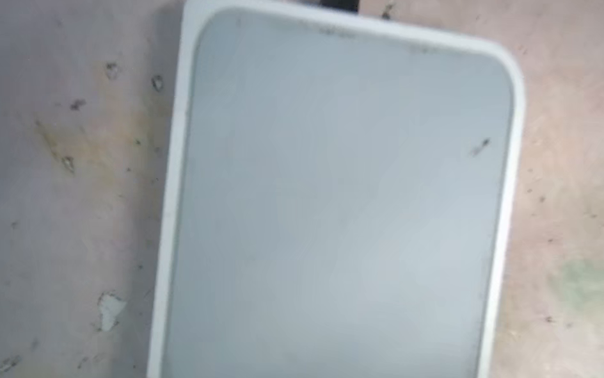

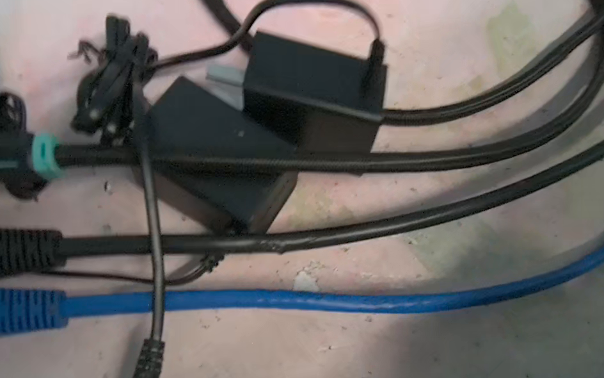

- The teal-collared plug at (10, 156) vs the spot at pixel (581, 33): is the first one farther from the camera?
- No.
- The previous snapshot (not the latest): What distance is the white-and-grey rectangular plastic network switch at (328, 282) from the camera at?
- About 0.088 m.
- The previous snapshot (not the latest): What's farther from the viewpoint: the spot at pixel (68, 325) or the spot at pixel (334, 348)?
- The spot at pixel (68, 325).
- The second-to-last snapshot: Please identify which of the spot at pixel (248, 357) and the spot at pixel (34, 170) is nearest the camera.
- The spot at pixel (248, 357).
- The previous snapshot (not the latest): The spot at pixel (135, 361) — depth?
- About 0.106 m.
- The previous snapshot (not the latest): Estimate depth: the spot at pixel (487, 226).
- About 0.089 m.
